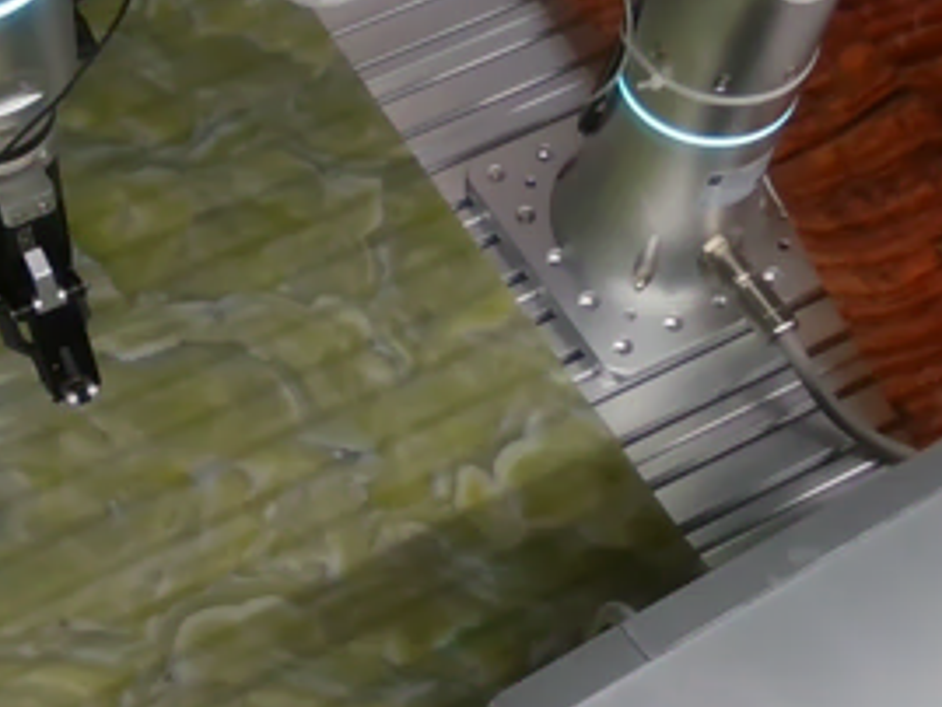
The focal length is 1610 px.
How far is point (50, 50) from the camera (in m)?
0.722
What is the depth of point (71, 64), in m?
0.750
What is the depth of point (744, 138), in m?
1.079
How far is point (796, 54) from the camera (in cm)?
101.9
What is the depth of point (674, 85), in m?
1.052
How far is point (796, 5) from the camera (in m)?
0.974
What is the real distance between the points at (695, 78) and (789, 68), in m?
0.059
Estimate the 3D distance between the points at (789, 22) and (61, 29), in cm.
49.0
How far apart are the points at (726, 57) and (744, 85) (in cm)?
2.8
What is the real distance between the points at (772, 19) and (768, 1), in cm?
1.6
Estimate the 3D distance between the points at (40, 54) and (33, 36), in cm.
1.3
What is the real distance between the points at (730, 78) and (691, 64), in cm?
2.6
